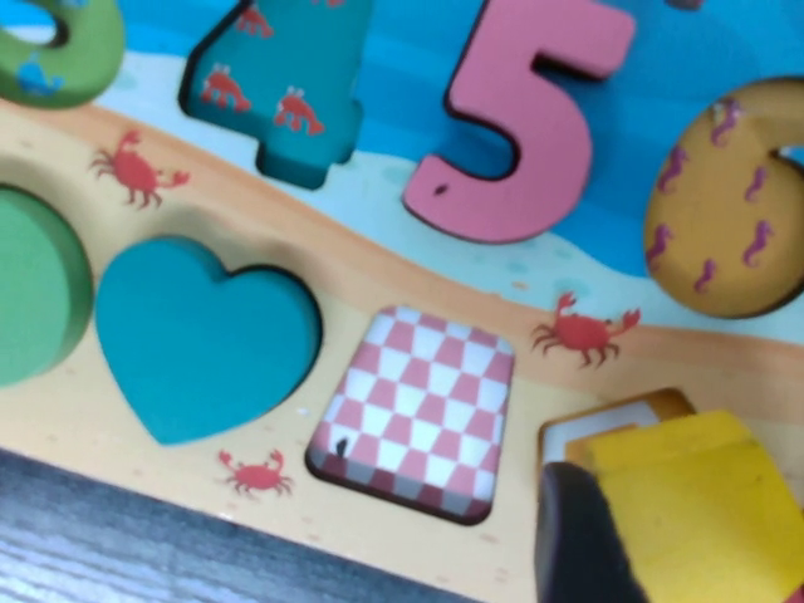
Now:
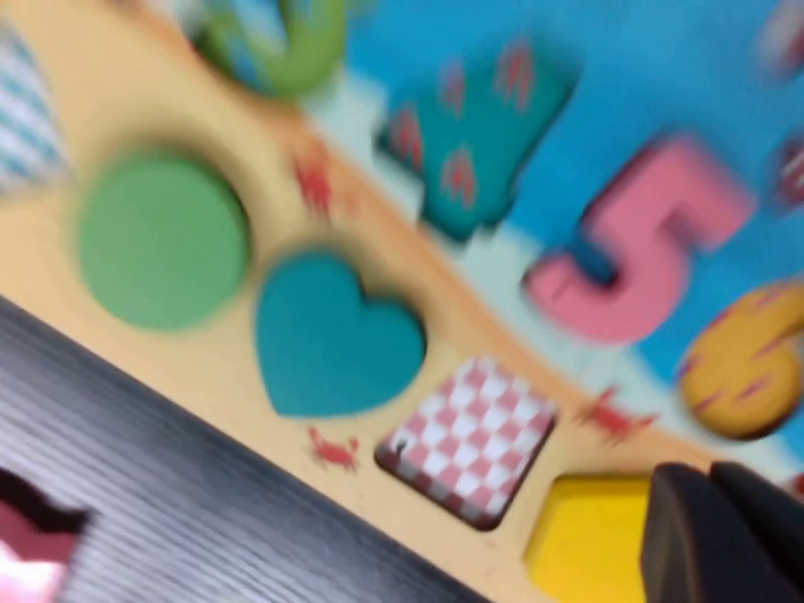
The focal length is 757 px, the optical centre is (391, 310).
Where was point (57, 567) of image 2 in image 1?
out of view
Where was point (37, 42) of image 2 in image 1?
out of view
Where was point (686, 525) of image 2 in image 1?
on the gripper
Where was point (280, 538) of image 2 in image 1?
out of view
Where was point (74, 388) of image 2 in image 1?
out of view
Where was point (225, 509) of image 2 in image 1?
out of view
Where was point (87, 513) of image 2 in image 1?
out of view
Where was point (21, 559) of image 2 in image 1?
out of view
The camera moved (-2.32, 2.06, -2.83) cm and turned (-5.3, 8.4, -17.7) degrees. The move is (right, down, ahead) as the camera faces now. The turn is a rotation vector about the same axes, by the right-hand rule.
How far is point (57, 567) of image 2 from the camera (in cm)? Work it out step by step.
In image 1: out of view, so can't triangulate
Estimated depth ≈ 18.9 cm
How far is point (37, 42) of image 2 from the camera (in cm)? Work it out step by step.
In image 1: out of view, so can't triangulate
Estimated depth ≈ 14.8 cm
